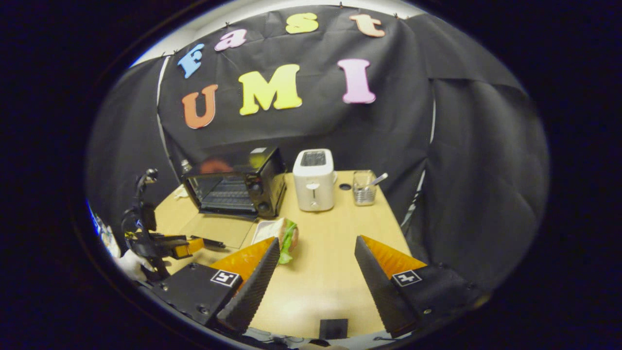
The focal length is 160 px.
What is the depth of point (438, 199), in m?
0.643
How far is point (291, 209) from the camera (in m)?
0.521
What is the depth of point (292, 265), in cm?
32.1
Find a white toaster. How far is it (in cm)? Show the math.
Location: (314, 168)
Endpoints: (294, 182), (335, 177)
Span in pixels = √((335 - 294)² + (182 - 177)²) = 41 px
Physical span ≈ 12.2 cm
Depth = focal length × physical span / span in pixels = 160 × 12.2 / 41 = 47.6 cm
